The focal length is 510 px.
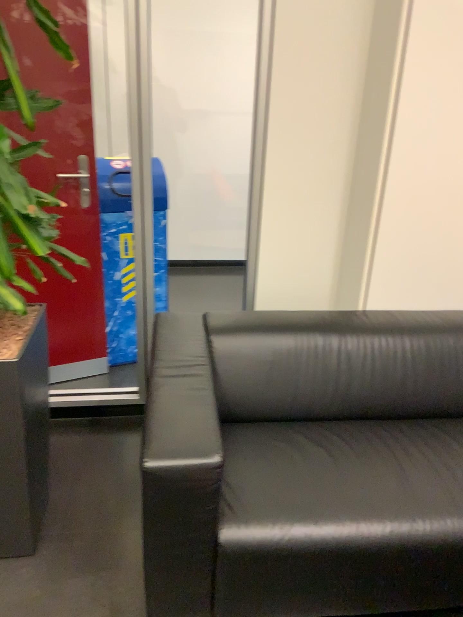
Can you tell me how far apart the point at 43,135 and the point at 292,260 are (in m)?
1.20

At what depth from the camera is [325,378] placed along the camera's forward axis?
178cm

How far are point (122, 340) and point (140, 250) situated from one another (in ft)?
2.46

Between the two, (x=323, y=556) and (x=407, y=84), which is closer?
(x=323, y=556)

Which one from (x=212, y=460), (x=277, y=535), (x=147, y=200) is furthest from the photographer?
(x=147, y=200)

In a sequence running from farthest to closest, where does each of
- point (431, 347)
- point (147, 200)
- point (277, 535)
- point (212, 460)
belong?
1. point (147, 200)
2. point (431, 347)
3. point (277, 535)
4. point (212, 460)

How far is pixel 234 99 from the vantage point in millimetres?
3971

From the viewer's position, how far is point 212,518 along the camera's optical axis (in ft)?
4.05

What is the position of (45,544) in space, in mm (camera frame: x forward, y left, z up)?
(1703, 612, -805)

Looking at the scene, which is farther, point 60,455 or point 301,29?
point 60,455

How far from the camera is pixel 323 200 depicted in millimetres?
2102

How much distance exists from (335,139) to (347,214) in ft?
0.97

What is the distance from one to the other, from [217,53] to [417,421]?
3.16 m

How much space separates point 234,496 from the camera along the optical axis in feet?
4.46

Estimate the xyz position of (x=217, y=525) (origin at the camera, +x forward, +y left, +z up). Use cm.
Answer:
(126, 3, -55)

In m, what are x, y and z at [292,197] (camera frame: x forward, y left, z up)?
(2.06, -0.24, 0.42)

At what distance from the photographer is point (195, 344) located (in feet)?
5.52

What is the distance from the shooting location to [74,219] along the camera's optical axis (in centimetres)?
241

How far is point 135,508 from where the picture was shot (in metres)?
1.86

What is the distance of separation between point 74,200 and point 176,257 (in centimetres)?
212

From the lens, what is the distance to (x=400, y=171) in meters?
1.82

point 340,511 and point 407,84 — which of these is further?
point 407,84

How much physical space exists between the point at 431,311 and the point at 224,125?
262 centimetres
